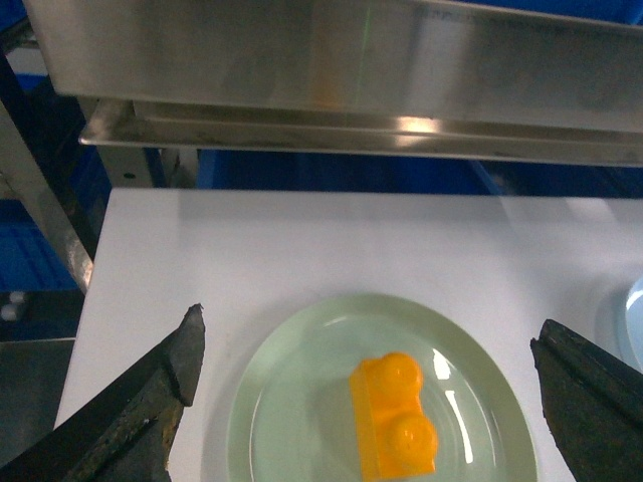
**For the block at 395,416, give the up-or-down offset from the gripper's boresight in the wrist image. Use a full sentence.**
To bring the jaws onto the block at 395,416 vertically in the wrist view, the gripper should travel 107 millimeters down.

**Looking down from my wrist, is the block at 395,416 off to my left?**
No

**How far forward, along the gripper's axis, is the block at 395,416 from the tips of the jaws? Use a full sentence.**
Along the tool axis, the block at 395,416 sits beyond the tool tip by 59 millimeters.

